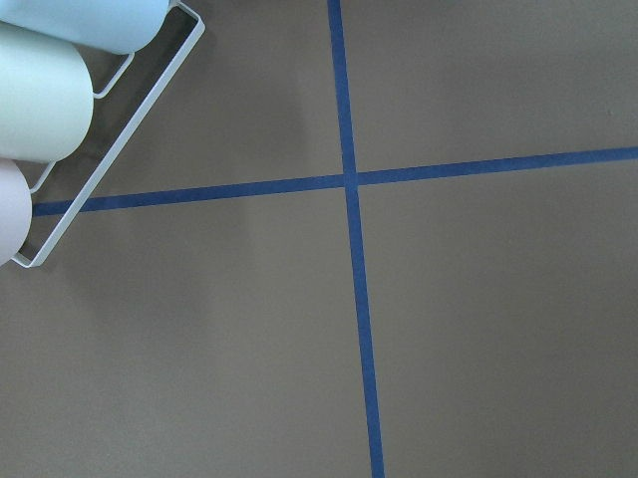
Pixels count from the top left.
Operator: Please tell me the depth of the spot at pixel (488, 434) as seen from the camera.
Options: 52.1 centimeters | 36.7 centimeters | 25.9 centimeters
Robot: 36.7 centimeters
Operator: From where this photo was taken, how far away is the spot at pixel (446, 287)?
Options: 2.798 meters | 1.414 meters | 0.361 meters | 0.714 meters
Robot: 0.361 meters
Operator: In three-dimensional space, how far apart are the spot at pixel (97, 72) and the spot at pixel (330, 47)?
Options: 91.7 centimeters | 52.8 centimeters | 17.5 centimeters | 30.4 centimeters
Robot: 17.5 centimeters
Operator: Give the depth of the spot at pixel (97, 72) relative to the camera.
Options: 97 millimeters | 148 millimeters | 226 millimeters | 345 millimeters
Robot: 345 millimeters
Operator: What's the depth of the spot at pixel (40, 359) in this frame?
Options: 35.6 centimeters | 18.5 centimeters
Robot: 35.6 centimeters
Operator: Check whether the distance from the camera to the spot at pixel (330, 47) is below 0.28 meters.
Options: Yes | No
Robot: No
